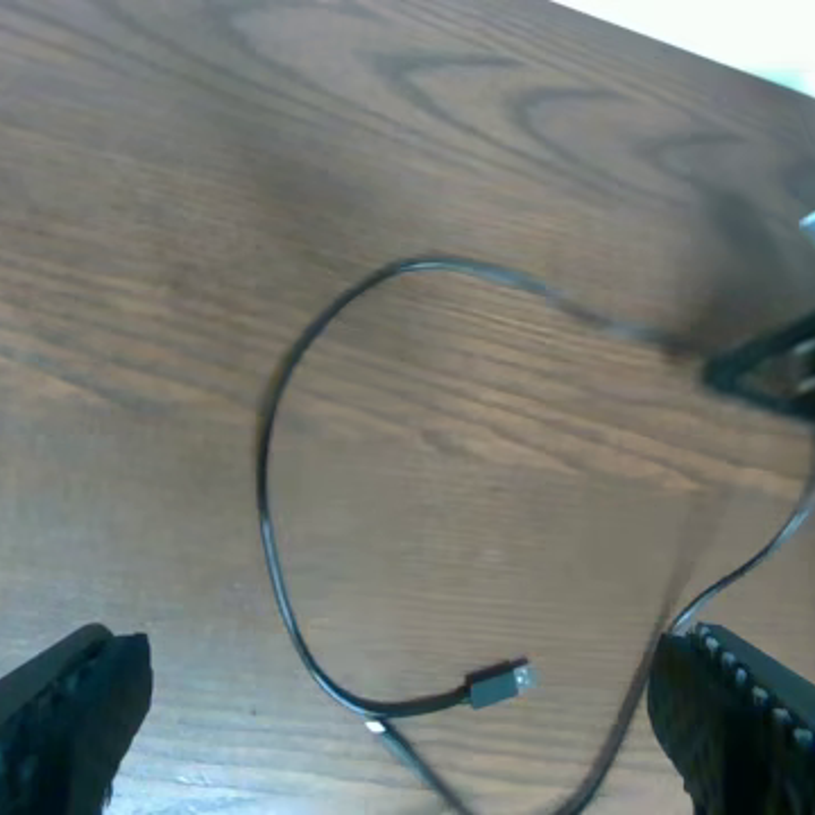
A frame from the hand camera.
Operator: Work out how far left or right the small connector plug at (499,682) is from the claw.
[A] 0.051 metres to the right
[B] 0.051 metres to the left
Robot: A
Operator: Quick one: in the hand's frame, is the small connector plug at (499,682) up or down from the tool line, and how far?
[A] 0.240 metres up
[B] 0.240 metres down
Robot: B
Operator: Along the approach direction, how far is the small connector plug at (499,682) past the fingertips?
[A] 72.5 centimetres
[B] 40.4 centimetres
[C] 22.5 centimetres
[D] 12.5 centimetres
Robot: C
